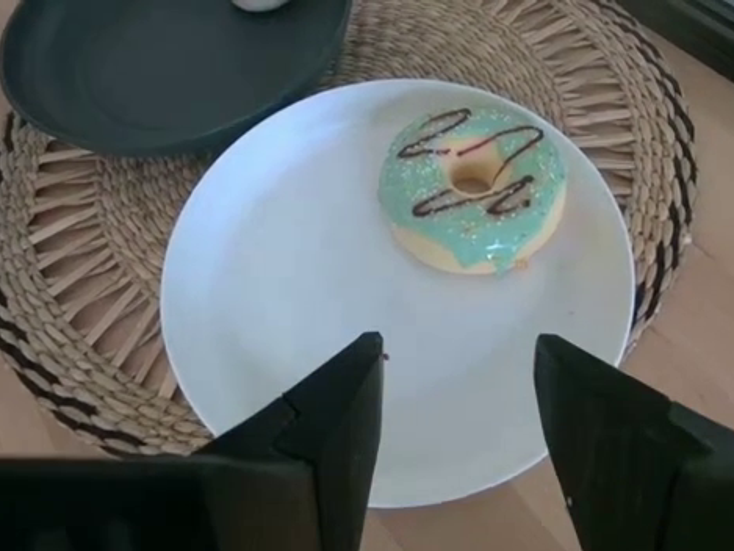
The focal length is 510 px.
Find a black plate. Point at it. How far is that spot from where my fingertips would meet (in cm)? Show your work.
Where the fingertips would meet: pixel (466, 368), depth ≈ 10.9 cm
Black plate: pixel (151, 71), depth ≈ 29.4 cm
Ahead = object depth - fingertip depth = 29.4 - 10.9 = 18.5 cm
Right of the fingertips ≈ -16.5 cm
Down from the fingertips ≈ -14.0 cm
Distance = √(ahead² + right² + down²) = √(18.5² + (-16.5)² + (-14.0)²) = 28.5 cm
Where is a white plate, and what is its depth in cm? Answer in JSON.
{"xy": [276, 282], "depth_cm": 23.0}
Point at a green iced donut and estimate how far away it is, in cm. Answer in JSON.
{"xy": [473, 185], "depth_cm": 22.3}
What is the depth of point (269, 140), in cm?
24.6
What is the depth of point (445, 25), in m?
0.31
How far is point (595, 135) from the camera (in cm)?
26.4
